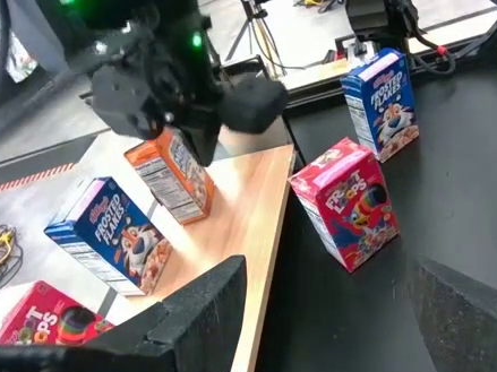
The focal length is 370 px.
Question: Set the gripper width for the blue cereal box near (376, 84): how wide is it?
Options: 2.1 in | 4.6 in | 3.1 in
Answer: 3.1 in

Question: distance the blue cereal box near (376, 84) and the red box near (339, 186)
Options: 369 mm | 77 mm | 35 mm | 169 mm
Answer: 169 mm

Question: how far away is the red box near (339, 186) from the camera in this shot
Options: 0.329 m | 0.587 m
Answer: 0.329 m

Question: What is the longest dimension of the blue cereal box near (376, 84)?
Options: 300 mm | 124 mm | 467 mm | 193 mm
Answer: 124 mm

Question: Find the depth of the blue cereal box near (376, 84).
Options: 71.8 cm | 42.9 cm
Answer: 42.9 cm

